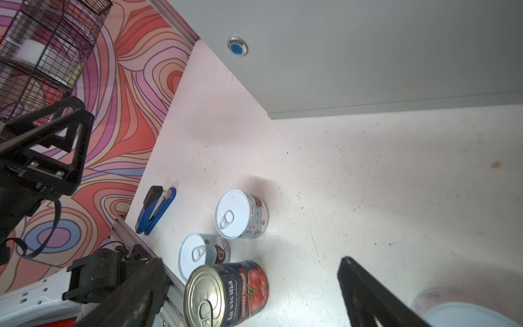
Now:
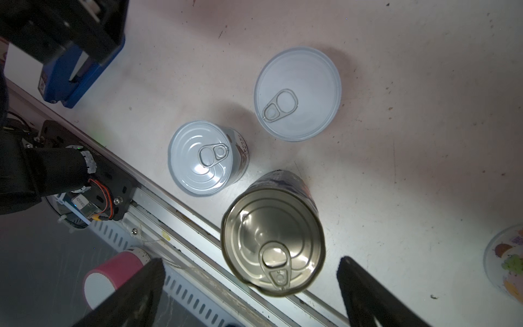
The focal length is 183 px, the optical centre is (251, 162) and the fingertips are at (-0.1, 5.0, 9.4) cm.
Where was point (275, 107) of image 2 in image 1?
[224, 220]
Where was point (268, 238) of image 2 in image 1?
[203, 299]
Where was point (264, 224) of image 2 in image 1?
[201, 289]
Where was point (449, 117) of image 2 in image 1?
[337, 207]
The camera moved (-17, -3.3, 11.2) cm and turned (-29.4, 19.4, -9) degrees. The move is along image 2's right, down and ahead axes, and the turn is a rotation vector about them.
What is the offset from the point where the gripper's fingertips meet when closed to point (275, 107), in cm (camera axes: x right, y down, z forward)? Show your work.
Same point in image 1: (224, 220)
Lens distortion: small
Without the rotation = (224, 220) rotated by (29.4, -19.4, 9) degrees = (153, 113)
Parallax in x = 153 - 275 = -122 px
Pixels from centre = 153 - 251 = -98 px
Depth = (focal length × move right - pixels from centre × move ahead) / parallax = (183 × (-17) - (-98) × 11.2) / (-122) = (-3111 - (-1097.6)) / (-122) = -2013.4 / (-122) = 16.5 cm
Right of the camera ≈ 2.2 cm
Down from the camera ≈ -4.6 cm
Offset = (right, down, depth) - fingertips = (2.2, -4.6, 16.5) - (-0.1, 5.0, 9.4) = (2.3, -9.6, 7.1) cm
Between the fingers? no
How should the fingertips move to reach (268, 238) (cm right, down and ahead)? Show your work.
Same point in image 1: (203, 299)
Lens distortion: small
Without the rotation = (203, 299) rotated by (29.4, -19.4, 9) degrees = (131, 183)
Parallax in x = 131 - 268 = -137 px
Pixels from centre = 131 - 251 = -120 px
Depth = (focal length × move right - pixels from centre × move ahead) / parallax = (183 × (-17) - (-120) × 11.2) / (-137) = (-3111 - (-1344)) / (-137) = -1767 / (-137) = 12.9 cm
Right of the camera ≈ 1.2 cm
Down from the camera ≈ 5.0 cm
Offset = (right, down, depth) - fingertips = (1.2, 5.0, 12.9) - (-0.1, 5.0, 9.4) = (1.3, 0.0, 3.5) cm
Between the fingers? no
